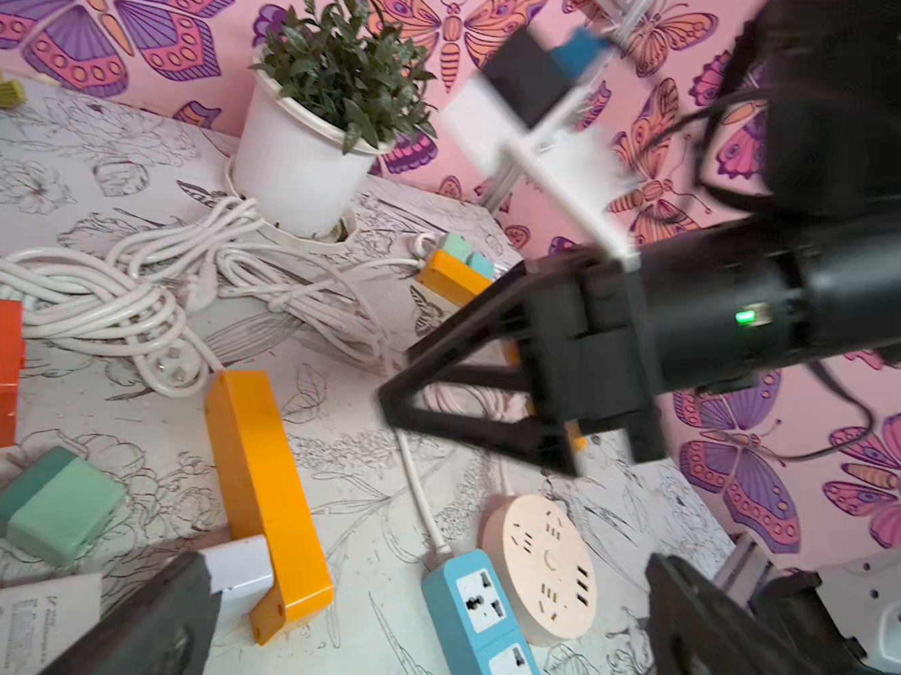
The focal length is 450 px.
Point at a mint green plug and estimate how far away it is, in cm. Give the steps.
Location: (52, 511)
Endpoints: (16, 479), (97, 535)
Apparent size = sqrt((97 - 16)**2 + (535 - 479)**2) = 98 px
Physical size ~ 4.8 cm
Distance = focal length * physical size / apparent size = 450 * 4.8 / 98 = 22.0 cm
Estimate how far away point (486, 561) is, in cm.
35.7
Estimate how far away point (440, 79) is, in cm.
74.6
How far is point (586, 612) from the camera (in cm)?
38.3
